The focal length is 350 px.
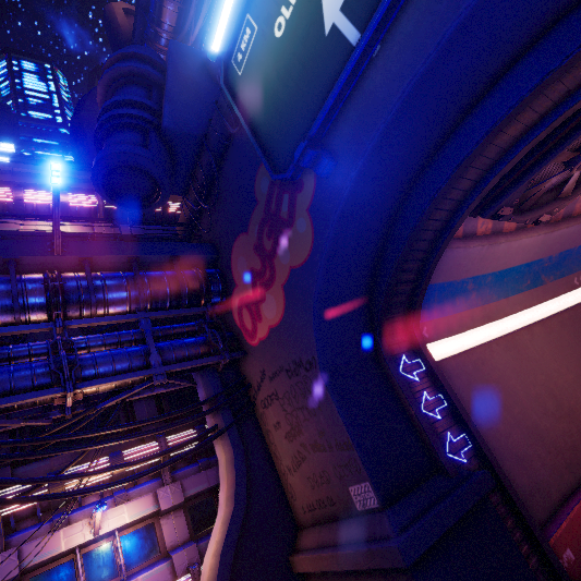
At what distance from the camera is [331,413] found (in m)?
9.93

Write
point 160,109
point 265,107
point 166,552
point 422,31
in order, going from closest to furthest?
point 422,31
point 265,107
point 166,552
point 160,109

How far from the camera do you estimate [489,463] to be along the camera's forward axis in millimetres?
10948

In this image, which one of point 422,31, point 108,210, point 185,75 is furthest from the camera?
point 108,210

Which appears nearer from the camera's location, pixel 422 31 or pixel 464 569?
pixel 422 31

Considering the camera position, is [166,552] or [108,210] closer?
[166,552]

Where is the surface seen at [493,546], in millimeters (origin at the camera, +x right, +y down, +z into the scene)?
(5419, 6849, 8887)

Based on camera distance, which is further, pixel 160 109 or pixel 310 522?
pixel 160 109

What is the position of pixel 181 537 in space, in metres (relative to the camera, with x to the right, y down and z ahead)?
(-4.11, 9.38, 12.90)

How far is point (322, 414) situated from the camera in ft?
33.7

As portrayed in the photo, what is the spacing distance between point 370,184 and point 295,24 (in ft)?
14.4

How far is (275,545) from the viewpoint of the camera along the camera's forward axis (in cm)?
1103

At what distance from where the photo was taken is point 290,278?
11084 millimetres

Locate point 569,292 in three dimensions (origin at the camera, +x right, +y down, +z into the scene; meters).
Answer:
(16.17, 0.16, 19.81)

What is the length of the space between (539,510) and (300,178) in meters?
13.8

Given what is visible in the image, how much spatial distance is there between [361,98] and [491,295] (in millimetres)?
12488

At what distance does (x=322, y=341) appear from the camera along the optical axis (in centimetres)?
1046

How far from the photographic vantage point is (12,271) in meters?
10.7

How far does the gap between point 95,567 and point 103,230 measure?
48.8 ft

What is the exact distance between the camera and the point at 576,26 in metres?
7.15

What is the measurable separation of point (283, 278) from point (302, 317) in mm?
1502

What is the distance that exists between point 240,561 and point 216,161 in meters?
14.1

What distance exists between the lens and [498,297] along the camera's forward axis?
1699cm
